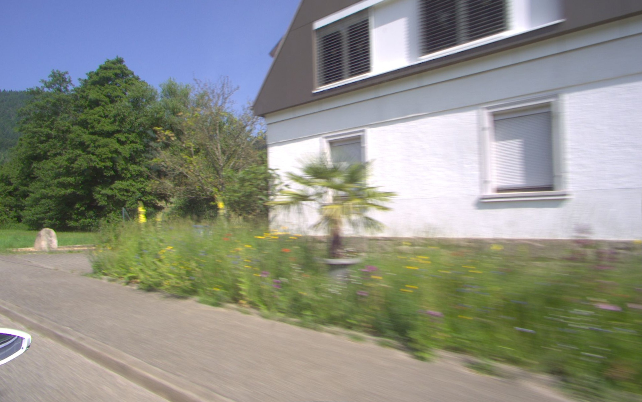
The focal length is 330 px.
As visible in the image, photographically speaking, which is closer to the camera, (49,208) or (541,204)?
(541,204)

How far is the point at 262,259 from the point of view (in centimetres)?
503

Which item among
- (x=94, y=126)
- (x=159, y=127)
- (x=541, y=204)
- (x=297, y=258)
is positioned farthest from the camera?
(x=94, y=126)

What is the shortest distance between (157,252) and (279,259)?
8.57 feet

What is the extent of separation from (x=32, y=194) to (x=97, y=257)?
47485 mm

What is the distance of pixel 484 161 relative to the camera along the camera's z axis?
6.47 meters

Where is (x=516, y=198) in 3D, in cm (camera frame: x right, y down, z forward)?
(363, -15, 612)

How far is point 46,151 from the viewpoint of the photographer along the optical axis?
4593cm

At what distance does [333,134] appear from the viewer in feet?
27.6

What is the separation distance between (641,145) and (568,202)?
126cm

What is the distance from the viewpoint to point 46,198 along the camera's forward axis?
136 ft

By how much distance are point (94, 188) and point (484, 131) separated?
43.2 m

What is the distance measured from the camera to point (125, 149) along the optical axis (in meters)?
38.7

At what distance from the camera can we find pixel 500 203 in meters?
6.30

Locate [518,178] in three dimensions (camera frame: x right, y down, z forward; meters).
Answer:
(3.78, -0.54, 6.30)

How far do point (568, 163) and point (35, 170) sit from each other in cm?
5970

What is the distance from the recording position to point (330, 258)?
4.74m

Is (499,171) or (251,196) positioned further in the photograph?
(251,196)

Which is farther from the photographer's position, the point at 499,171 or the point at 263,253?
the point at 499,171

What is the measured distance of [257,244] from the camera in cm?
567

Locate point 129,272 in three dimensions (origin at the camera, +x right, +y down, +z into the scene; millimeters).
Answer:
(-3636, 1178, 6209)

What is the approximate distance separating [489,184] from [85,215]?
45799 mm

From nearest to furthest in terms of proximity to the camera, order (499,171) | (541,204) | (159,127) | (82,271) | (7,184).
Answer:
(541,204)
(499,171)
(82,271)
(159,127)
(7,184)
